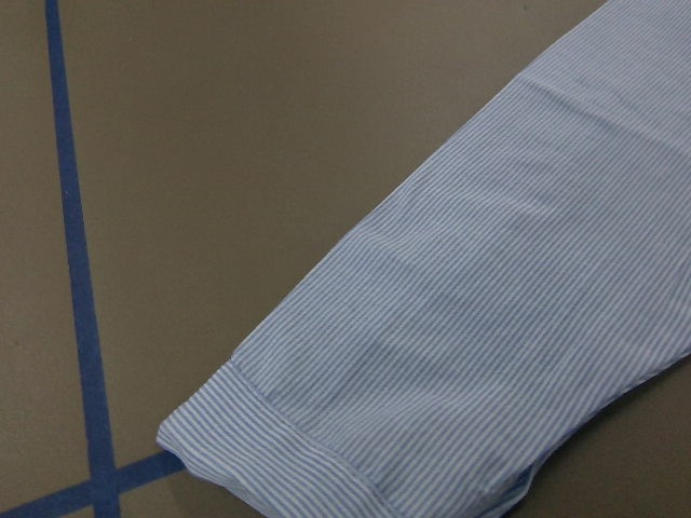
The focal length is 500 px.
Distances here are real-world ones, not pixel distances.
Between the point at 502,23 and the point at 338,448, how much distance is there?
300mm

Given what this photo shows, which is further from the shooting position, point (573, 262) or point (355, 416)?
point (573, 262)

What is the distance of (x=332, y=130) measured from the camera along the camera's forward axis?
0.968ft

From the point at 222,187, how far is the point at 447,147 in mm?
127

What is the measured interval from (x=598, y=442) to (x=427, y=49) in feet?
0.837

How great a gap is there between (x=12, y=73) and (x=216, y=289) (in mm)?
236

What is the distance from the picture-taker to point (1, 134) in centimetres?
30.6

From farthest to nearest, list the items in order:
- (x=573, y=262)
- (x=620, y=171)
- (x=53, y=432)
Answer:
(x=620, y=171) > (x=573, y=262) > (x=53, y=432)

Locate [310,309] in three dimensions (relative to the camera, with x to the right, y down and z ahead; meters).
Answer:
(-0.016, 0.021, 0.225)

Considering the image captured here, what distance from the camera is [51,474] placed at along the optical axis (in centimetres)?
19.9

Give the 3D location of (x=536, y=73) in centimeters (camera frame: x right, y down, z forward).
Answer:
(11.8, -11.6, 31.0)

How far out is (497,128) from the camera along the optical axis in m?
0.288

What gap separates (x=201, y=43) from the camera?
0.345 m

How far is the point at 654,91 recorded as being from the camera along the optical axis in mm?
298

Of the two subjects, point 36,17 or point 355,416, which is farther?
point 36,17

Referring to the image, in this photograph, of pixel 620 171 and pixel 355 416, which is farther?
pixel 620 171

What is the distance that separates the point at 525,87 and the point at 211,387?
0.247 m

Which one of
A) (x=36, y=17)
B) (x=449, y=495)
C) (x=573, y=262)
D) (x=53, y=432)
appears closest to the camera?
(x=449, y=495)

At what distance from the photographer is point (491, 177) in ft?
0.880

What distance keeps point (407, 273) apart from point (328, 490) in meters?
0.099

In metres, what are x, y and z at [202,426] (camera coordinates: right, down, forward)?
(-0.057, 0.065, 0.199)

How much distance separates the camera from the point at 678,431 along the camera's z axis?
198mm

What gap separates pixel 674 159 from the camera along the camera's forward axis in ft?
0.873
